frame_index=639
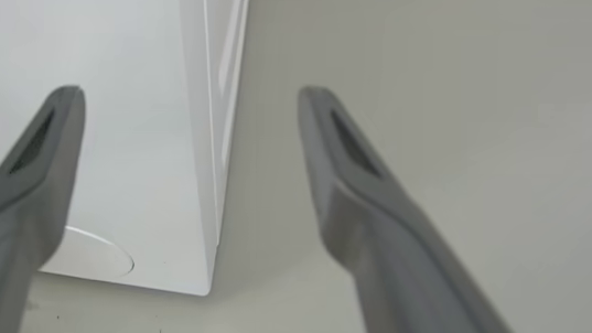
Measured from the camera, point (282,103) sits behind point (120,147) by 0.344 m.
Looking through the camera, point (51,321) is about 0.473 m away.
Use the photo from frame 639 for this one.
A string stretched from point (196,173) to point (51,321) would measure 0.263 m.
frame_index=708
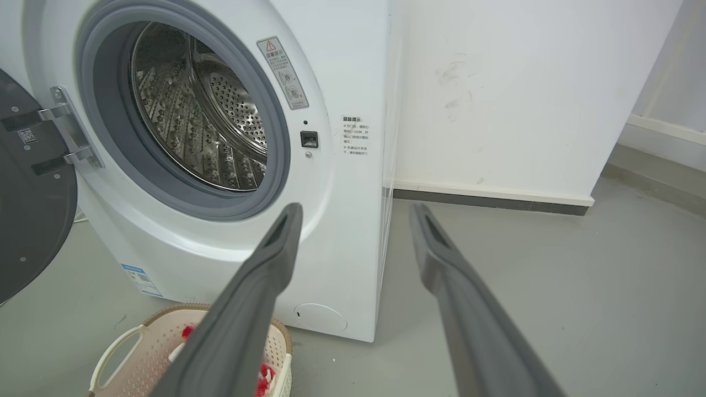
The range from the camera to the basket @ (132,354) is 0.460 m.
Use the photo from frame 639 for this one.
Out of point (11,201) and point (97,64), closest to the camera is point (11,201).
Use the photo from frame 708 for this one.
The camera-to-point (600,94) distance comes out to 0.739 m.
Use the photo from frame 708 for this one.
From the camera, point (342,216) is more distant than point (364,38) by 0.134 m.
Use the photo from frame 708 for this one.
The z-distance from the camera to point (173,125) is 0.679 m.
